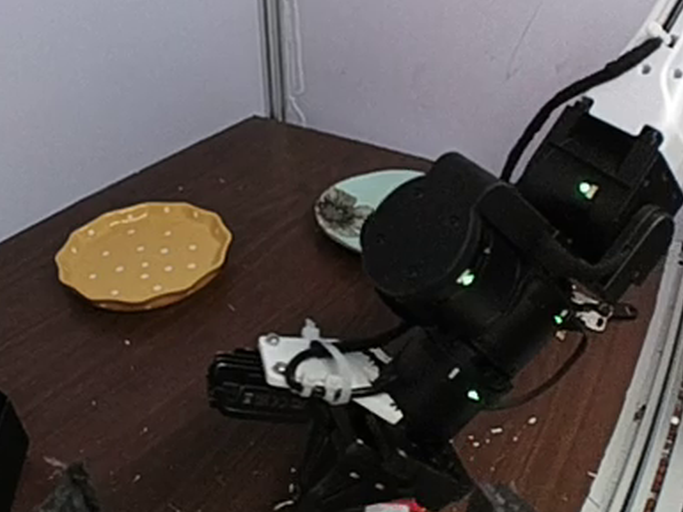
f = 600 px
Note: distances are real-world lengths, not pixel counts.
Question: How far is the point at (314, 397) to the point at (327, 489)? Tell me briefly.
Answer: Around 7.1 centimetres, point to point.

Question: Quick sanity check: the point at (258, 279) more than 30 centimetres out from the camera?
Answer: Yes

Question: What distance is there between the point at (47, 225) and the point at (181, 179)? Tell me briefly.
Answer: About 20.2 centimetres apart.

Question: Please compute the straight-line distance between the point at (31, 328) and the point at (501, 449). Tell me briefly.
Answer: roughly 45.1 centimetres

Question: How far away from the viewer does the point at (47, 225) sit? Tell me briefly.
Answer: 70.5 centimetres.

Question: Camera-to-point at (314, 397) range? Tell me briefly.
Answer: It's 28.7 centimetres away.

